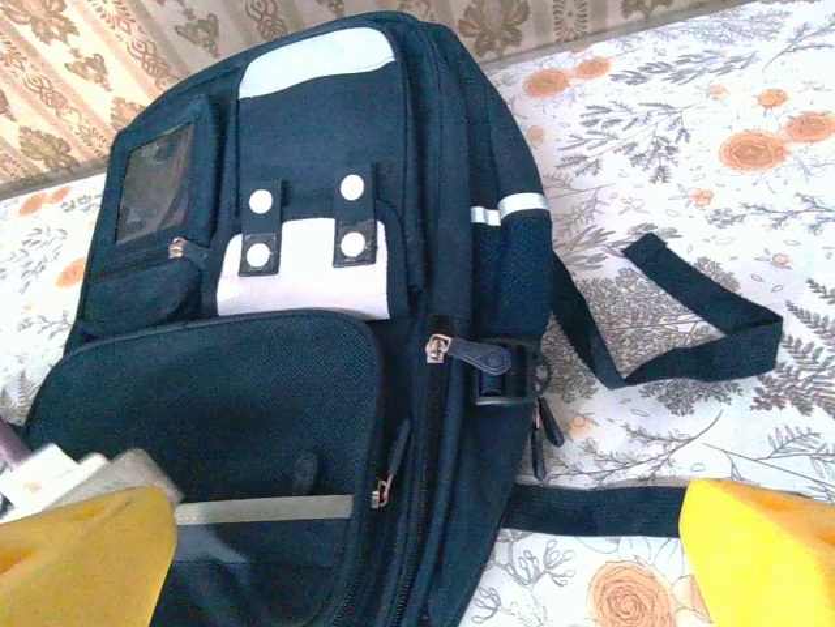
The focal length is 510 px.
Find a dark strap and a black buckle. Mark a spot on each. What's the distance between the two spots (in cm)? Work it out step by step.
Dark strap: at (538, 508), depth ≈ 27.0 cm
Black buckle: at (523, 384), depth ≈ 24.8 cm
Offset across the image ≈ 7.0 cm
Depth offset = 27.0 - 24.8 = 2.2 cm
Distance = √(offset across the image² + depth offset²) = √(7.0² + 2.2²) = 7.3 cm
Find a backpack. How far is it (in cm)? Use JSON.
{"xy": [326, 280], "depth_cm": 27.9}
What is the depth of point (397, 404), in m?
0.243
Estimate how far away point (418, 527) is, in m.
0.216
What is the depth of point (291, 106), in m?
0.313
